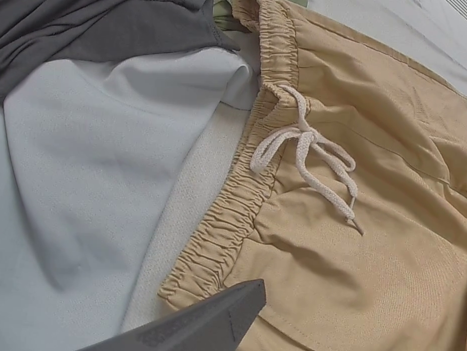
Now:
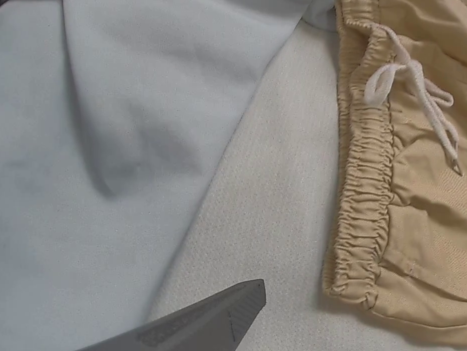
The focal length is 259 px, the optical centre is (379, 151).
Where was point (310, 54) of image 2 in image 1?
[227, 138]
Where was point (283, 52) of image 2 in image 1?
[199, 142]
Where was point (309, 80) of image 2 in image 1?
[224, 169]
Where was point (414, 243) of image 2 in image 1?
[327, 316]
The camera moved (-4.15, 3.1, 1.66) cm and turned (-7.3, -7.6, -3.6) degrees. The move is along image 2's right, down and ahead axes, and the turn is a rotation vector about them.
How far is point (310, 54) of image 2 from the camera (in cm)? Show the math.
Match in image 1: (227, 138)
Lens distortion: too large to triangulate
Depth ≈ 17.4 cm
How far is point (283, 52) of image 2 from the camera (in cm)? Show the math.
Match in image 1: (199, 142)
Lens distortion: too large to triangulate
Depth ≈ 16.0 cm
